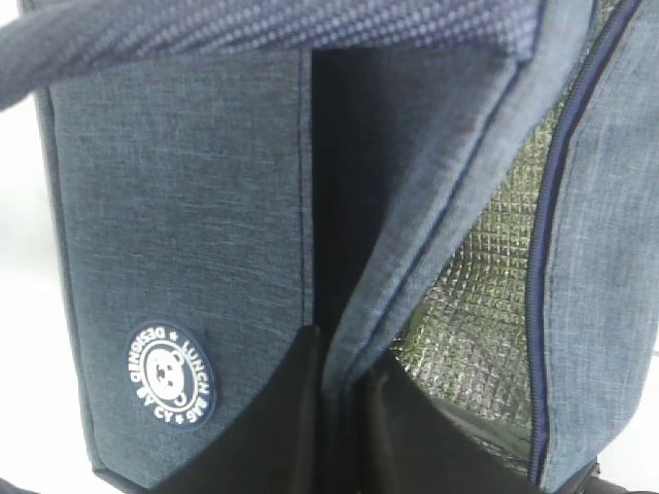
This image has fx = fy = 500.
Q: How far does the camera sit from the spot at pixel 419,452?
A: about 70 mm
Q: what is distance of the spot at pixel 273,473 to the camera
A: about 65 mm
Q: How far off is the spot at pixel 359,402 from whoever took this picture?
A: about 90 mm
Q: What's the camera's distance to the spot at pixel 381,381?
A: about 91 mm
Q: From this vantage point, how far off is the spot at pixel 285,431?
A: about 76 mm
Q: Estimate how far from the lens the spot at pixel 265,431 is.
A: about 76 mm
Q: How far away from the viewer does the spot at pixel 244,425 sit?
A: about 78 mm
